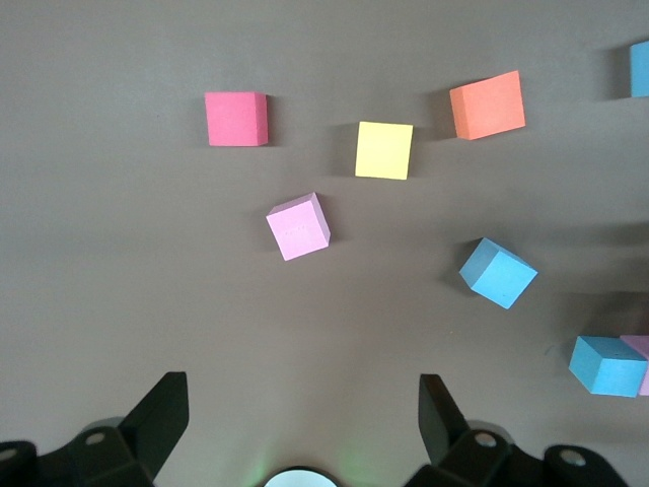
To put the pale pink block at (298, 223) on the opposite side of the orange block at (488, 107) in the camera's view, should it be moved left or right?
right
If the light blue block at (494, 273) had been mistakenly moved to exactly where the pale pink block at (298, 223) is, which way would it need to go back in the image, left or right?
right
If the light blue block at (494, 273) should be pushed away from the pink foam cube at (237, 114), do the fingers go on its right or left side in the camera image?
left
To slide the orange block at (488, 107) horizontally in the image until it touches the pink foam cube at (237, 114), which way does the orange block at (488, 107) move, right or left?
left
